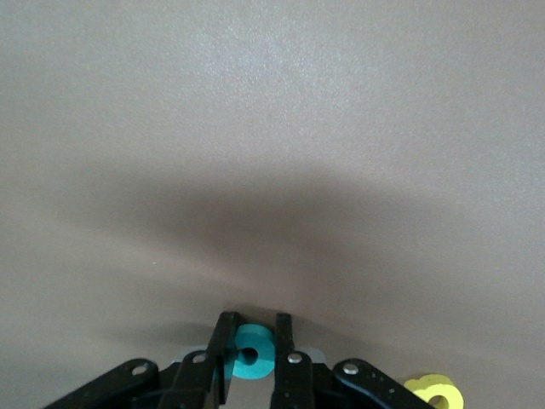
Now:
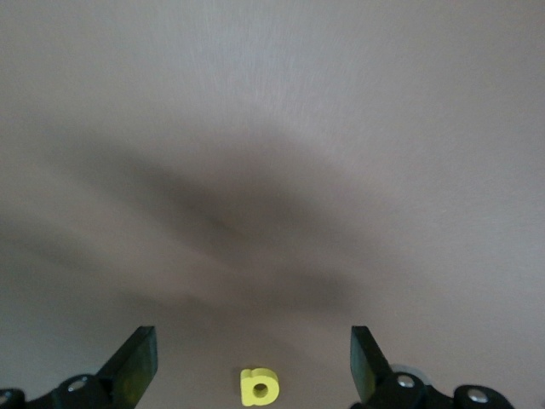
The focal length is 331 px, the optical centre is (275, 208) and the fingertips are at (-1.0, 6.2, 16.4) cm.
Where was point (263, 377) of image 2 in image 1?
[439, 387]
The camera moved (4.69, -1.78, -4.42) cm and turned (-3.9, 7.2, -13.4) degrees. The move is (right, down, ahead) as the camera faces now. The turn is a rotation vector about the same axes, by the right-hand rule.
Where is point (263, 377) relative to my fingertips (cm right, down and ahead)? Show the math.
Same point in image 1: (439, 387)
Lens distortion: small
Corrected for the turn = (439, 387) rotated by (3.9, -7.2, 13.4) degrees = (347, 378)
Shift in x = 347 − 263 = 84 px
Pixels from centre = 347 − 275 = 72 px
Depth = (focal length × move right − pixels from centre × move ahead) ÷ shift = (331 × 4.69 − 72 × (-4.42)) ÷ 84 = (1552.39 − (-318.24)) ÷ 84 = 1870.63 ÷ 84 = 22.3 cm
Right of the camera = (x − centre x) × depth ÷ focal length = (263 − 275) × 22.3 ÷ 331 = -0.8 cm
Down from the camera = (y − centre y) × depth ÷ focal length = (377 − 208) × 22.3 ÷ 331 = 11.4 cm
From the fingertips = (right, down, depth) − fingertips = (-0.8, 11.4, 22.3) − (-1.0, 6.2, 16.4) = (0.2, 5.2, 5.9) cm
Between the fingers? no
